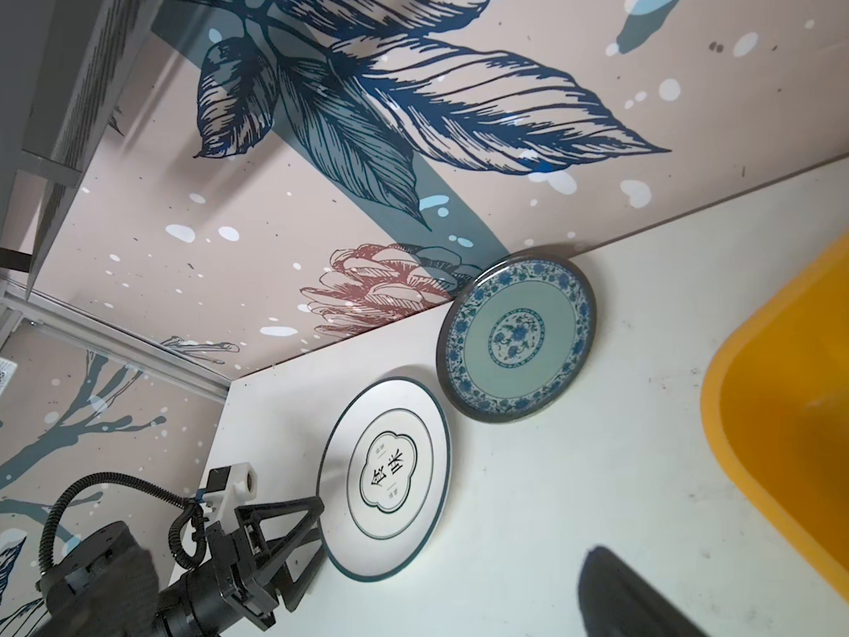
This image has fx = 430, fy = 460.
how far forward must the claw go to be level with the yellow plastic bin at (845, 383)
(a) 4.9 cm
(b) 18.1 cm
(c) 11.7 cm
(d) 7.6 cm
c
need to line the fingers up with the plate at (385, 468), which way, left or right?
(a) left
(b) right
b
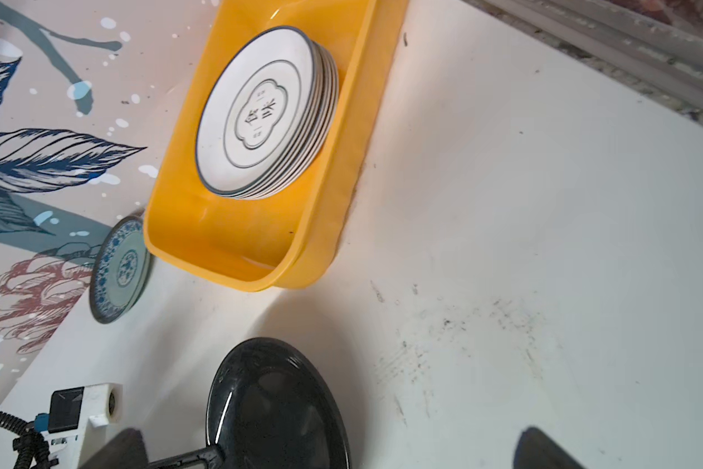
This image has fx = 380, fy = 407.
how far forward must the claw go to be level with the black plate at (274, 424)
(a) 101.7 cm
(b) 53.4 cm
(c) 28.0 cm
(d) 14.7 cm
d
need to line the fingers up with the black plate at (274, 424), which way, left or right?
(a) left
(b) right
a
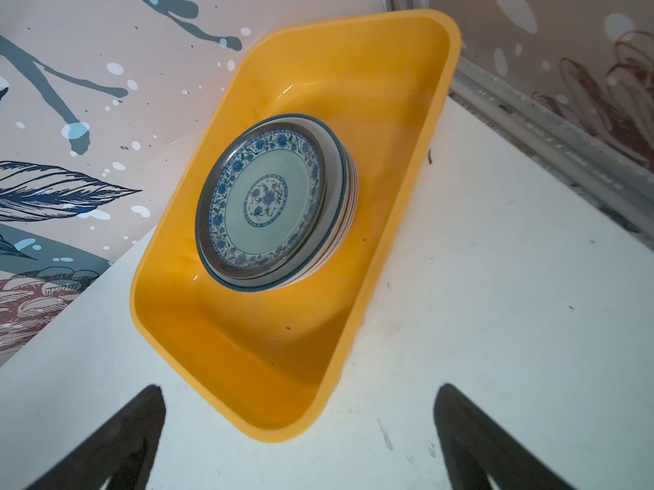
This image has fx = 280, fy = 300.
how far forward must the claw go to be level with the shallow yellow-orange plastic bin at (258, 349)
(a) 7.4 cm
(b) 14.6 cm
b
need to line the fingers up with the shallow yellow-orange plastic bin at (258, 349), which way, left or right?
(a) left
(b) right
a
